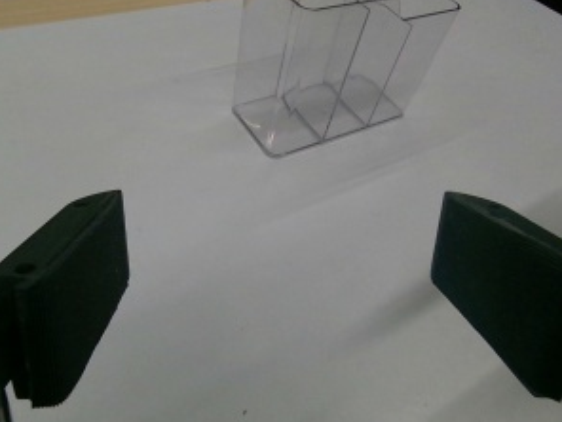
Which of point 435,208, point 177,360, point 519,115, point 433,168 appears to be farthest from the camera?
point 519,115

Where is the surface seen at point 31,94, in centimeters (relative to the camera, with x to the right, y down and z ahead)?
(-17.6, -8.2, 27.8)

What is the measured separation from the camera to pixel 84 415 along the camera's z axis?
0.17 metres

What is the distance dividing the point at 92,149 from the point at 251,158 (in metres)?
0.10

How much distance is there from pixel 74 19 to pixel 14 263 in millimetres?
351

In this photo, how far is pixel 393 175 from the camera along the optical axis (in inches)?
11.26

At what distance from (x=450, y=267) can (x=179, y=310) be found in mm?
141

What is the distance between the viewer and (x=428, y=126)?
32.7 cm

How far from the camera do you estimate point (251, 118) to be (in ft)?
0.92

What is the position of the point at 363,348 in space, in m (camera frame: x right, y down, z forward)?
(0.040, 0.068, 0.206)

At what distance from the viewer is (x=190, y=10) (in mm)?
380

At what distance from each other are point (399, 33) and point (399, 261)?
0.441 ft

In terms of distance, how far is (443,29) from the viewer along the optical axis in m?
0.27

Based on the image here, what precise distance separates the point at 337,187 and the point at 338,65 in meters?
0.07

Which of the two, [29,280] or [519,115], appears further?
[519,115]

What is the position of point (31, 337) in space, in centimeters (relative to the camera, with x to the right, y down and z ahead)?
(-4.0, 2.0, 6.4)

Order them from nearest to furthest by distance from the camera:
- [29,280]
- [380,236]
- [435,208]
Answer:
[29,280] < [380,236] < [435,208]

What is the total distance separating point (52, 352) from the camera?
66 millimetres

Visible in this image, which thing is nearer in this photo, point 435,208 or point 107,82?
point 435,208

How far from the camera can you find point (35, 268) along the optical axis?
0.07 m

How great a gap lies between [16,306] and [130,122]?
23.5cm

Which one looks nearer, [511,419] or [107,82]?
[511,419]

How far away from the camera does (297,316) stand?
0.690ft
